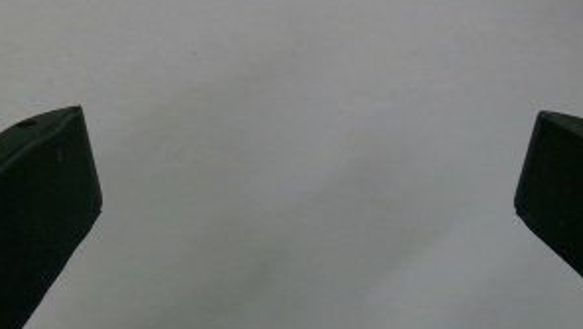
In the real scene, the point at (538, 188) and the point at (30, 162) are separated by 94mm, point to point.
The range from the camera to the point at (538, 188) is 85mm.
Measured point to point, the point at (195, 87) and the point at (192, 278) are 82mm apart.
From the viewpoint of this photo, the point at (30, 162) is 70mm away.
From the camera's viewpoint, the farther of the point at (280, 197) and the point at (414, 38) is the point at (414, 38).
